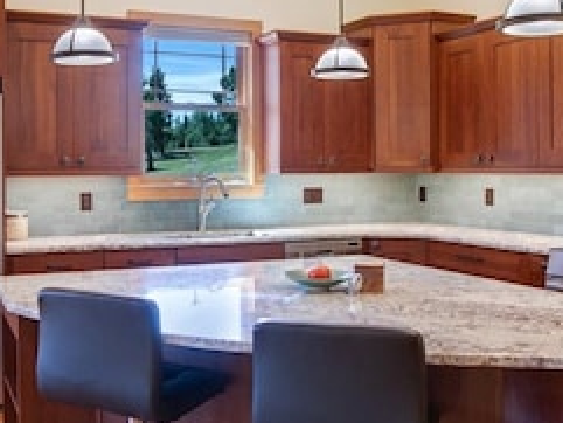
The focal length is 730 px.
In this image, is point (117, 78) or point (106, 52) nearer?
point (106, 52)

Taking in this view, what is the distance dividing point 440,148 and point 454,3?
1.20m

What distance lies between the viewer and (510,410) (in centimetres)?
204

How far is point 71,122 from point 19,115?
31 centimetres

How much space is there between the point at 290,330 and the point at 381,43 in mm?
3737

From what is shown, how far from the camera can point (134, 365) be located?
2.00 metres

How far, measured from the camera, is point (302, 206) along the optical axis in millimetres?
5479

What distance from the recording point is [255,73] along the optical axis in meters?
5.28

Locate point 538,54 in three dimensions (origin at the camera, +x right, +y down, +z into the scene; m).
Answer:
(1.53, -0.95, 4.41)

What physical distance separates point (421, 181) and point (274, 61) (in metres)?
1.57

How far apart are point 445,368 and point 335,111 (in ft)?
10.9

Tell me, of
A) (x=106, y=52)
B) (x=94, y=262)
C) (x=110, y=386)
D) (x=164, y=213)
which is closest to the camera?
(x=110, y=386)

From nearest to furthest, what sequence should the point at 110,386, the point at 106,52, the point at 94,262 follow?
the point at 110,386 < the point at 106,52 < the point at 94,262

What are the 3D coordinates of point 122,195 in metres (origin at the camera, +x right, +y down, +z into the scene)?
(-1.08, -0.12, 4.85)

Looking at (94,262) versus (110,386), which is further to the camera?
(94,262)

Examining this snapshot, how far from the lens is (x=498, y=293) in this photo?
260 cm

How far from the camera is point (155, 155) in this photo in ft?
16.5

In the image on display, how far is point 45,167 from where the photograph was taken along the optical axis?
431 cm

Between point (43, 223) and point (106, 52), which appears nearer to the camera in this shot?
point (106, 52)

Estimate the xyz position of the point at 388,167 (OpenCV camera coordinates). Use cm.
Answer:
(75, -33, 524)

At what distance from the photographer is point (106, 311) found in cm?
202

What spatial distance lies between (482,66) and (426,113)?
1.65ft

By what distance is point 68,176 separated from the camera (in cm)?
447
